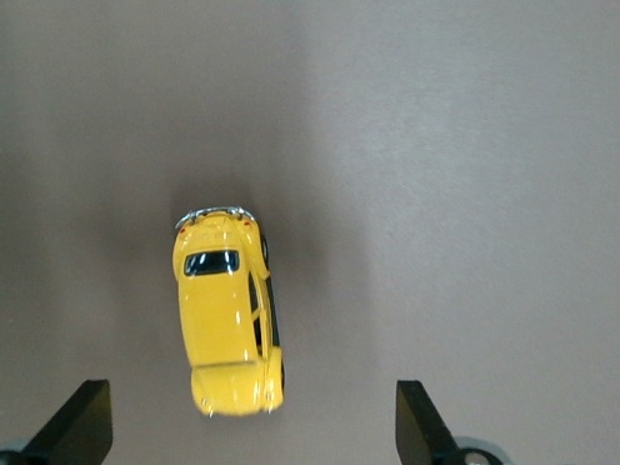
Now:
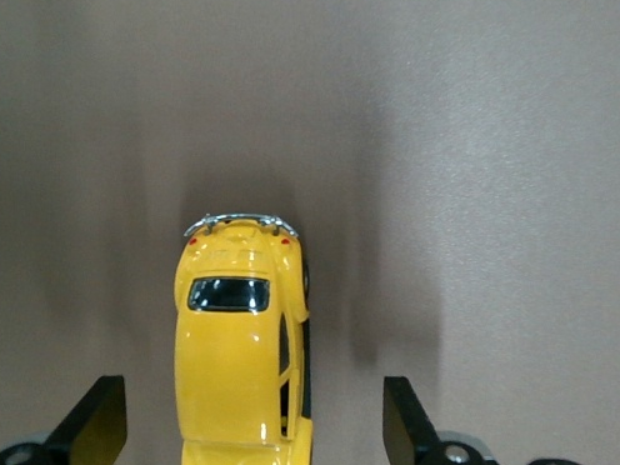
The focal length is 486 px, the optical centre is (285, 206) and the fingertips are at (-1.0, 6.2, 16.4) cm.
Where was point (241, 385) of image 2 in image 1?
[227, 325]
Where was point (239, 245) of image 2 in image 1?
[215, 229]
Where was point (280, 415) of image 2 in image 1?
[256, 342]
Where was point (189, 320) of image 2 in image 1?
[186, 285]
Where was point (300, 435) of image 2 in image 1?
[273, 357]
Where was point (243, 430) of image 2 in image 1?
[231, 355]
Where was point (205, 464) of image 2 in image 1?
[209, 385]
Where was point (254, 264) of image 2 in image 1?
[226, 241]
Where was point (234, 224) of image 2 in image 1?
[210, 215]
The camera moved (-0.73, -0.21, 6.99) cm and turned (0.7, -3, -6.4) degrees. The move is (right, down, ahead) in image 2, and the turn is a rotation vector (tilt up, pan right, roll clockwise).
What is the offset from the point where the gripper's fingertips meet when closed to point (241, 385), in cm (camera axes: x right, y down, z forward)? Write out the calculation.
In image 1: (227, 325)
Lens distortion: small
Corrected for the turn = (227, 325) rotated by (-0.7, 3, 6.4) degrees = (239, 325)
Shift in y = 325 − 385 = -60 px
Pixels from centre = 325 − 206 = 119 px
Depth = (focal length × move down − pixels from centre × move ahead) / shift = (486 × (-0.21) − 119 × 6.99) / (-60) = (-102.06 − 831.81) / (-60) = -933.87 / (-60) = 15.6 cm
Right of the camera = (x − centre x) × depth / focal length = (241 − 285) × 15.6 / 486 = -1.4 cm
Down from the camera = (y − centre y) × depth / focal length = (385 − 206) × 15.6 / 486 = 5.7 cm
From the fingertips = (right, down, depth) − fingertips = (-1.4, 5.7, 15.6) − (-1.0, 6.2, 16.4) = (-0.4, -0.5, -0.8) cm
Would the fingertips close on that exact spot? yes
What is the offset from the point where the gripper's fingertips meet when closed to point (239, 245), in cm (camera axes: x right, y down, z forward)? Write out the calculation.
In image 1: (215, 229)
Lens distortion: small
Corrected for the turn = (215, 229) rotated by (-0.7, 3, 6.4) degrees = (238, 228)
Shift in y = 228 − 245 = -17 px
Pixels from centre = 228 − 206 = 22 px
Depth = (focal length × move down − pixels from centre × move ahead) / shift = (486 × (-0.21) − 22 × 6.99) / (-17) = (-102.06 − 153.78) / (-17) = -255.84 / (-17) = 15.0 cm
Right of the camera = (x − centre x) × depth / focal length = (239 − 285) × 15.0 / 486 = -1.4 cm
Down from the camera = (y − centre y) × depth / focal length = (245 − 206) × 15.0 / 486 = 1.2 cm
From the fingertips = (right, down, depth) − fingertips = (-1.4, 1.2, 15.0) − (-1.0, 6.2, 16.4) = (-0.4, -5.0, -1.4) cm
Would the fingertips close on that exact spot? no
